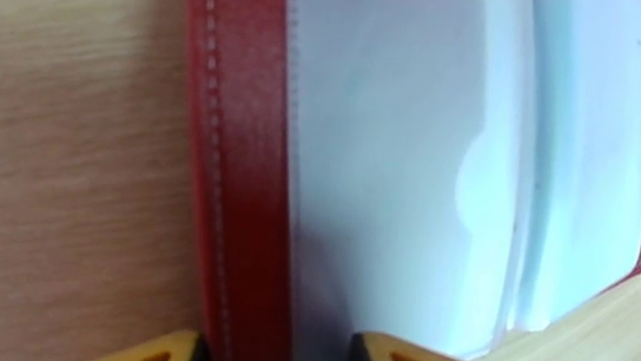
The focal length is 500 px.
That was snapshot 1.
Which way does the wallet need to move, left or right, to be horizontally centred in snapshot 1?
Left.

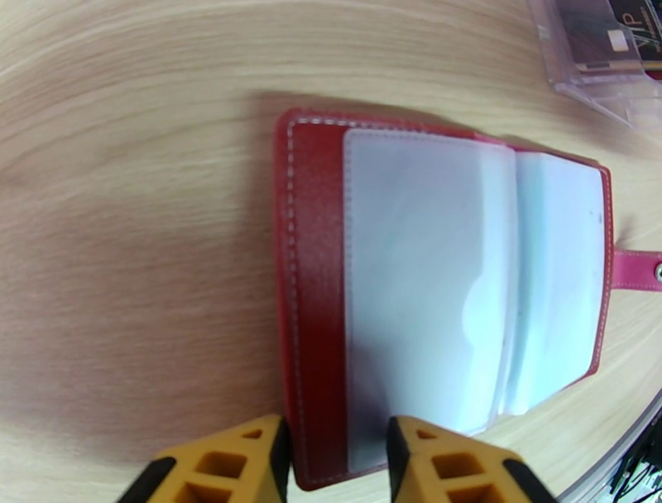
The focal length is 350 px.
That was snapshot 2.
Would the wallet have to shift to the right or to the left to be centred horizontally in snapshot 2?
Left.

